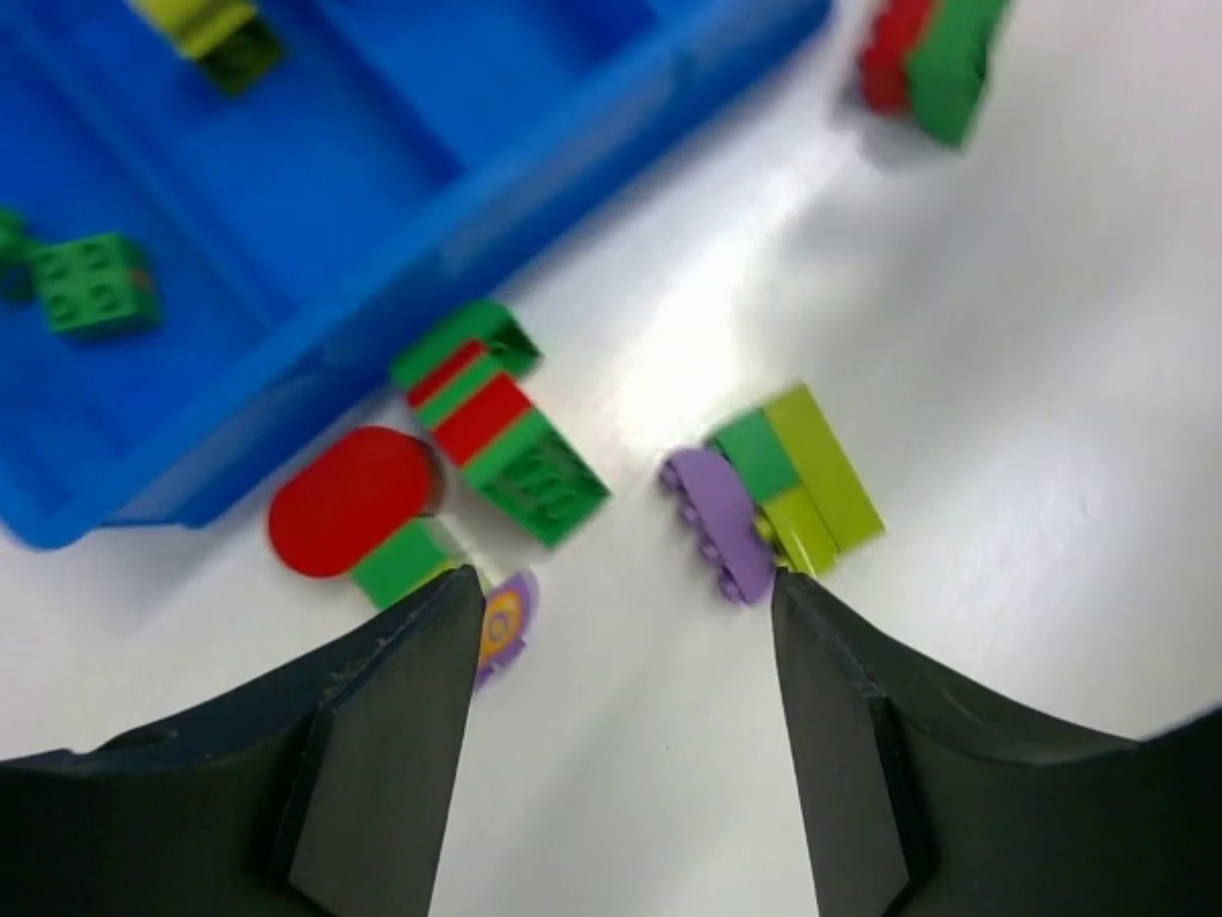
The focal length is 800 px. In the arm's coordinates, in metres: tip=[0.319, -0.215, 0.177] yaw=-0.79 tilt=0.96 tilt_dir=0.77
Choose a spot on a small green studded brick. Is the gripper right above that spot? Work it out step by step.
Small green studded brick: pixel (92, 282)
Going straight down, the gripper lands at: (635, 576)
Error right in the picture ≈ -0.198 m
Error up in the picture ≈ 0.109 m
Picture right, in the arm's axes = (cos(yaw), sin(yaw)) = (cos(-0.79), sin(-0.79)) = (0.704, -0.710)
Picture up, in the arm's axes = (-sin(yaw), cos(yaw)) = (0.710, 0.704)
Move = error right × picture right + error up × picture up = -0.198 × (0.704, -0.710) + 0.109 × (0.710, 0.704) = (-0.062, 0.217) m
Target = tip + move = (0.319, -0.215) + (-0.062, 0.217) = (0.257, 0.002) m
Length of the move = √((-0.062)² + 0.217²) = 0.226 m
Lined up (within 0.02 m)? 0.226 ≥ 0.02, so no
